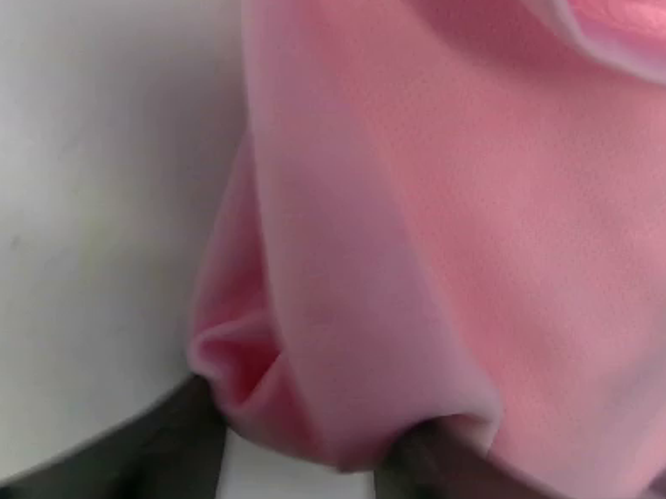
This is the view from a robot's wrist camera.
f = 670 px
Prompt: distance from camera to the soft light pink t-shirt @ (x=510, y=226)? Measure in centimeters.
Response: Roughly 14.6 centimetres.

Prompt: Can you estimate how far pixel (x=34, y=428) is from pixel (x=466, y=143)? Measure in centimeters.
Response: Best guess: 10.7 centimetres.

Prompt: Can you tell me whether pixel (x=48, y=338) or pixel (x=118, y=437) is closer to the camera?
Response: Pixel (x=118, y=437) is the nearer one.

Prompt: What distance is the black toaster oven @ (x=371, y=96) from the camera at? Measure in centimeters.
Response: I don't see the black toaster oven anywhere in the frame.

